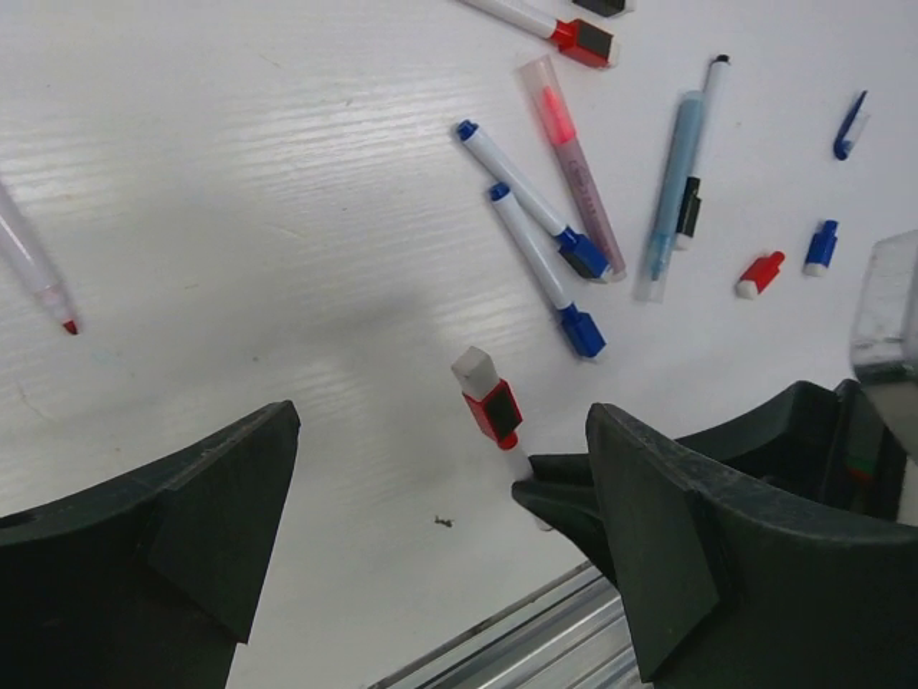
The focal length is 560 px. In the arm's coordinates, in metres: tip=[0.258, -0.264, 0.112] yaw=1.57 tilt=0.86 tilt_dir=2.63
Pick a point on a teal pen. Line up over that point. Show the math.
Teal pen: pixel (651, 287)
Where the gripper would land: (329, 356)
Error right in the picture ≈ 0.191 m
Error up in the picture ≈ 0.022 m
Picture right, in the arm's axes = (cos(yaw), sin(yaw)) = (cos(1.57), sin(1.57)) = (0.001, 1.000)
Picture up, in the arm's axes = (-sin(yaw), cos(yaw)) = (-1.000, 0.001)
Move = error right × picture right + error up × picture up = 0.191 × (0.001, 1.000) + 0.022 × (-1.000, 0.001) = (-0.022, 0.191) m
Target = tip + move = (0.258, -0.264) + (-0.022, 0.191) = (0.236, -0.073) m
Distance to move = √((-0.022)² + 0.191²) = 0.192 m
Lined up before the move (within 0.02 m)? 0.192 ≥ 0.02, so no
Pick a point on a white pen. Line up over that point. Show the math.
White pen: pixel (20, 247)
Where the gripper would land: (329, 356)
Error right in the picture ≈ -0.100 m
Error up in the picture ≈ 0.046 m
Picture right, in the arm's axes = (cos(yaw), sin(yaw)) = (cos(1.57), sin(1.57)) = (0.001, 1.000)
Picture up, in the arm's axes = (-sin(yaw), cos(yaw)) = (-1.000, 0.001)
Move = error right × picture right + error up × picture up = -0.100 × (0.001, 1.000) + 0.046 × (-1.000, 0.001) = (-0.046, -0.100) m
Target = tip + move = (0.258, -0.264) + (-0.046, -0.100) = (0.212, -0.364) m
Distance to move = √((-0.046)² + (-0.100)²) = 0.110 m
Lined up before the move (within 0.02 m)? 0.110 ≥ 0.02, so no
